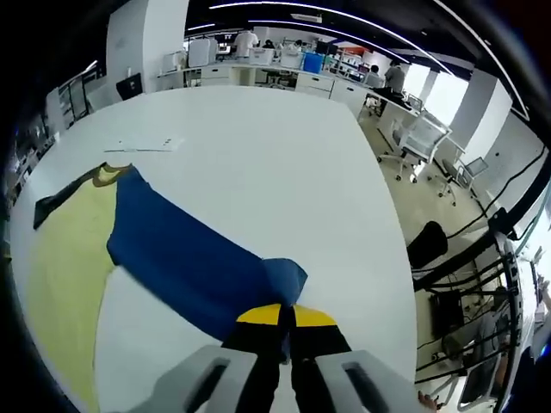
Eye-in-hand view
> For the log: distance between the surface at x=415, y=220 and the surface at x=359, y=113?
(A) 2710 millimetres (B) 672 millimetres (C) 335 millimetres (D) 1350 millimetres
(D)
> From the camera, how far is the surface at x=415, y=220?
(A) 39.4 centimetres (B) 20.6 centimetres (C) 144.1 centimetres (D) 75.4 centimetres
(C)
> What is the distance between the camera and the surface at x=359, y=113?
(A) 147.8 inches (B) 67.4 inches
(B)
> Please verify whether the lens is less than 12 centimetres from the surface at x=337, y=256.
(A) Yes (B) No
(B)
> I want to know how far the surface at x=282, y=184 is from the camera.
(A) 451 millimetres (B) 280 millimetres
(B)
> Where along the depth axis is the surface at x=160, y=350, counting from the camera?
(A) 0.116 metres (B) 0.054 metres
(A)
